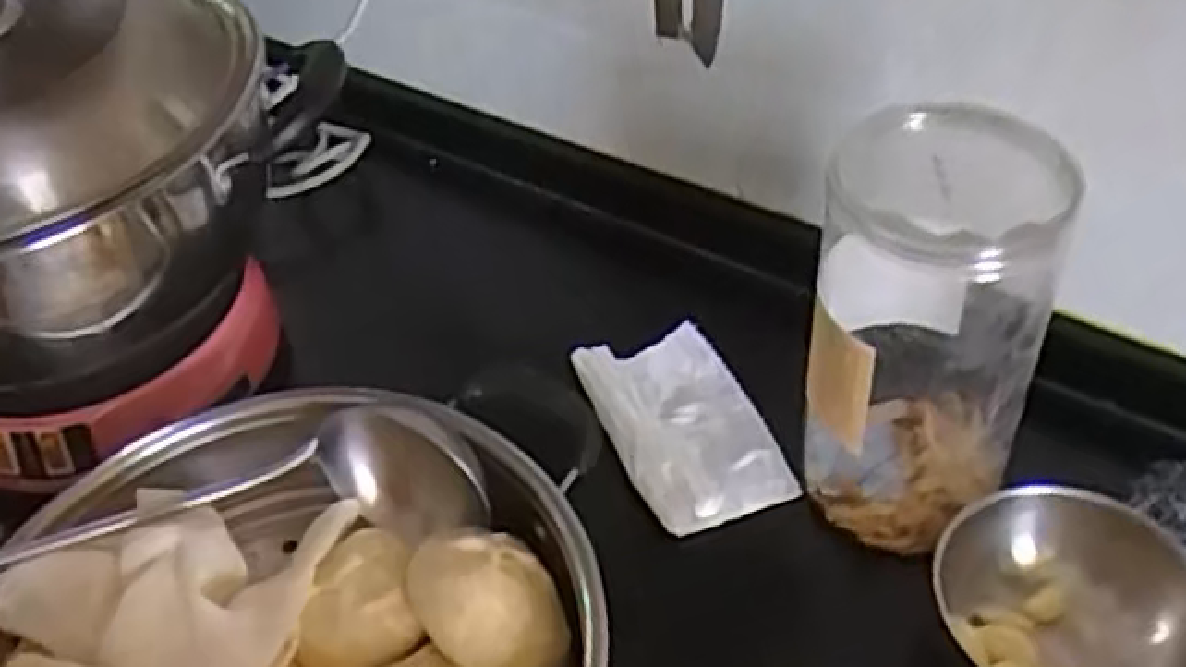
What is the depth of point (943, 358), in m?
0.47
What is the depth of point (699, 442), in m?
0.60
